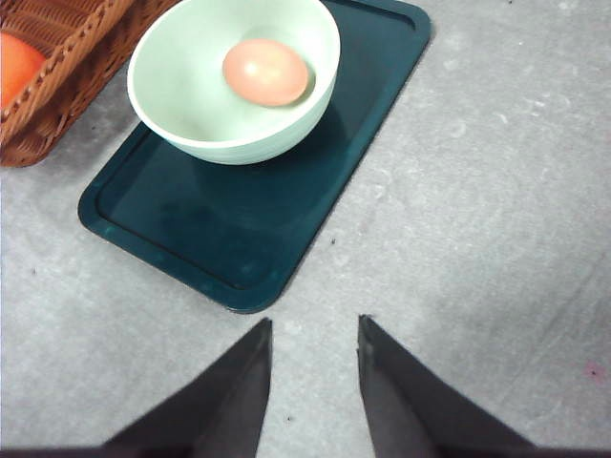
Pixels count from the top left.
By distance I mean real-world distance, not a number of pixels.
spatial distance the point at (183,56) to the point at (21,144) = 5 in
the point at (183,430) observed depth = 3 in
estimated 3D distance, the point at (204,217) to the point at (112,211) = 3 in
dist the point at (152,323) to the point at (579,88) = 13 in
the point at (183,56) z-depth = 12 in
measured depth of the point at (204,217) = 12 in
